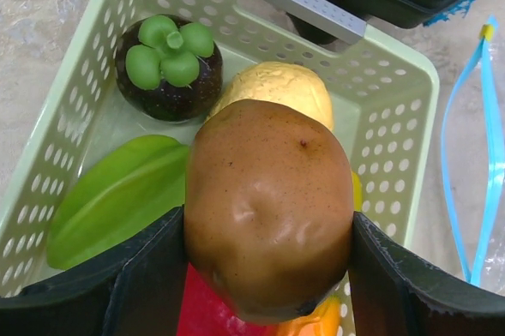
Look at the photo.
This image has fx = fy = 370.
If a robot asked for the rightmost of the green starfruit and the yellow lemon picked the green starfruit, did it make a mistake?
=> yes
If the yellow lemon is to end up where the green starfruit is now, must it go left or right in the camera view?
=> left
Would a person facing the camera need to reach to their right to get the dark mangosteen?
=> yes
